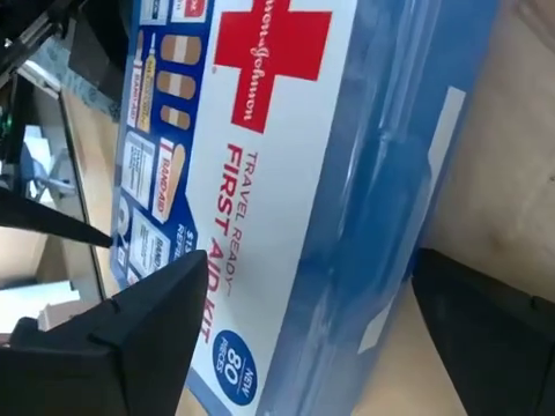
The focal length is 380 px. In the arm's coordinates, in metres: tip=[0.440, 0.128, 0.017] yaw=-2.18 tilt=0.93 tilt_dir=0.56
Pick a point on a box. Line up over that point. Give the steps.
Box: pixel (297, 173)
Where the gripper would land: (320, 269)
Gap right in the image ≈ 0.008 m, after correcting for the viewing angle (in raw pixels, the point is left of the landing spot)
Gap up in the image ≈ 0.027 m
Image right, in the arm's axes = (cos(yaw), sin(yaw)) = (cos(-2.18), sin(-2.18)) = (-0.572, -0.820)
Image up, in the arm's axes = (-sin(yaw), cos(yaw)) = (0.820, -0.572)
Move = gap right · image right + gap up · image up = 0.008 · (-0.572, -0.820) + 0.027 · (0.820, -0.572) = (0.018, -0.022) m
Goal = tip + move = (0.440, 0.128) + (0.018, -0.022) = (0.458, 0.106) m
Distance to move = √(0.018² + (-0.022)²) = 0.028 m
Already lined up (within 0.02 m)? 0.028 ≥ 0.02, so no
